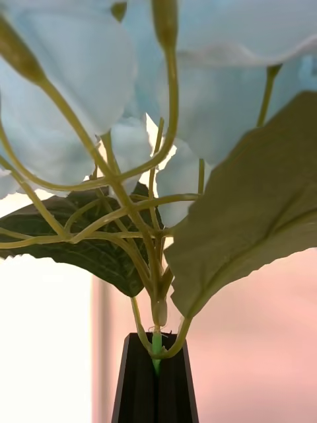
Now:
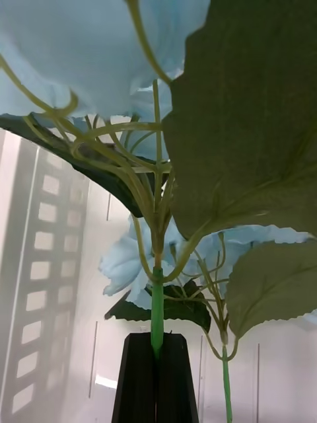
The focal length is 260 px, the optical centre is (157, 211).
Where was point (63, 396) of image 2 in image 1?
out of view
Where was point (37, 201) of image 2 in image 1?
out of view
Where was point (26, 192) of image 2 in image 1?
out of view
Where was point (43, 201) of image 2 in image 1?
out of view
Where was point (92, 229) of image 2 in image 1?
out of view
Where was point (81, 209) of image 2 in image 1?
out of view
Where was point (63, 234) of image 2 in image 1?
out of view
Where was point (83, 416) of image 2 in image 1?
out of view
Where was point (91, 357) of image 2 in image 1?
out of view
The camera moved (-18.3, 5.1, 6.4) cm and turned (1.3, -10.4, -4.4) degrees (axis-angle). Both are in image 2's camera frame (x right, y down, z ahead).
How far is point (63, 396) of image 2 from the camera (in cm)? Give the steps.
Same point in image 1: out of view, so can't triangulate
Estimated depth ≈ 25.5 cm
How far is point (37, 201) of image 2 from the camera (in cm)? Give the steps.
Same point in image 1: out of view, so can't triangulate
Estimated depth ≈ 21.3 cm
